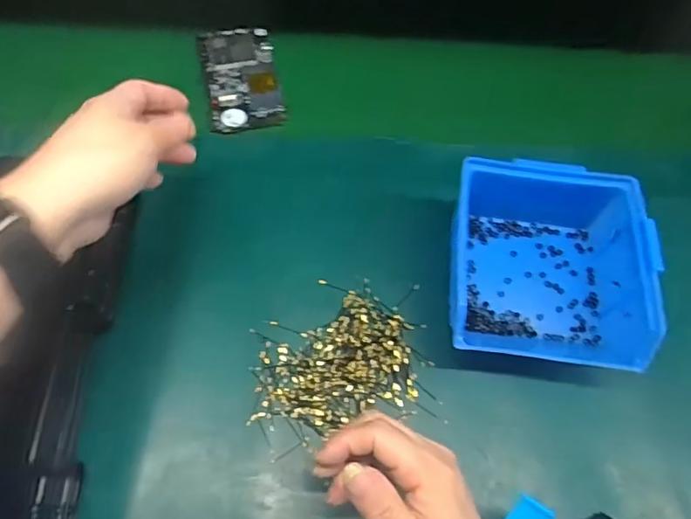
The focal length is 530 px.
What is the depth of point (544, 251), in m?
0.346
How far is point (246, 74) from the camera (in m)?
0.491
